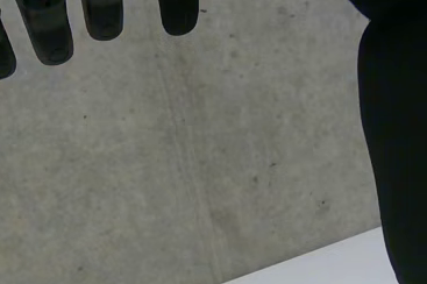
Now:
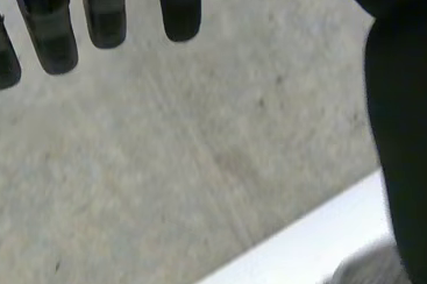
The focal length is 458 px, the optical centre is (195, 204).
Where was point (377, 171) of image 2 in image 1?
[329, 246]
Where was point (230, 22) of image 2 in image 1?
[248, 115]
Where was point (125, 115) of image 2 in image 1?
[152, 171]
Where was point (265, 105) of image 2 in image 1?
[258, 181]
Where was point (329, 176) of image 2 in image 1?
[292, 242]
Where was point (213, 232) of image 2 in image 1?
[196, 266]
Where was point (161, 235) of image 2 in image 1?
[158, 261]
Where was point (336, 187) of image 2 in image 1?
[295, 251]
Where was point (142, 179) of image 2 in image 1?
[154, 219]
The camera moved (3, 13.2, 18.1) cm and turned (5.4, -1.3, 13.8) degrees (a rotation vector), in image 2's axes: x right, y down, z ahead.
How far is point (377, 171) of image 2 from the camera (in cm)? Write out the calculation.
In image 1: (329, 246)
Lens distortion: small
Corrected for the turn = (329, 246) rotated by (-5.4, 1.3, -13.8) degrees = (353, 255)
Shift in y = 255 - 171 = 84 px
Pixels from centre = 255 - 204 = 51 px
Depth = (focal length × move down - pixels from centre × move ahead) / shift = (458 × 13.2 - 51 × 18.1) / 84 = (6045.6 - 923.1) / 84 = 5122.5 / 84 = 61.0 cm
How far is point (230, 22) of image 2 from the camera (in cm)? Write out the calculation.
In image 1: (248, 115)
Lens distortion: small
Corrected for the turn = (248, 115) rotated by (-5.4, 1.3, -13.8) degrees = (240, 147)
Shift in y = 147 - 22 = 125 px
Pixels from centre = 147 - 204 = -57 px
Depth = (focal length × move down - pixels from centre × move ahead) / shift = (458 × 13.2 - (-57) × 18.1) / 125 = (6045.6 - (-1031.7)) / 125 = 7077.3 / 125 = 56.6 cm
